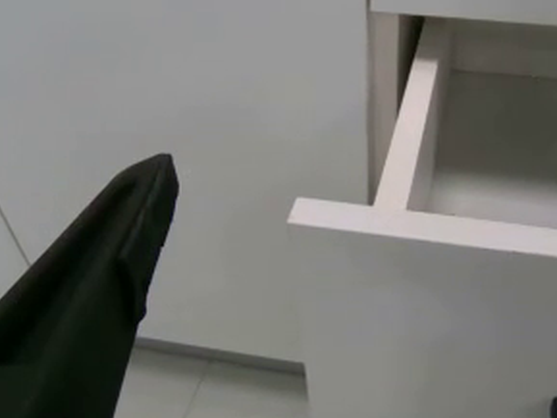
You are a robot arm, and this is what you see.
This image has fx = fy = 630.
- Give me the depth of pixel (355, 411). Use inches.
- Around 14.7 inches.
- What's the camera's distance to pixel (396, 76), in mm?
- Around 455 millimetres.
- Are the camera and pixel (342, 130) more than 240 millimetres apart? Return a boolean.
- True
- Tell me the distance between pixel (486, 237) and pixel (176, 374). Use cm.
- Around 63.4 centimetres.
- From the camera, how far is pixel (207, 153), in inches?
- Around 21.6 inches.
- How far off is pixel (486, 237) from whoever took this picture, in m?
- Around 0.263 metres.
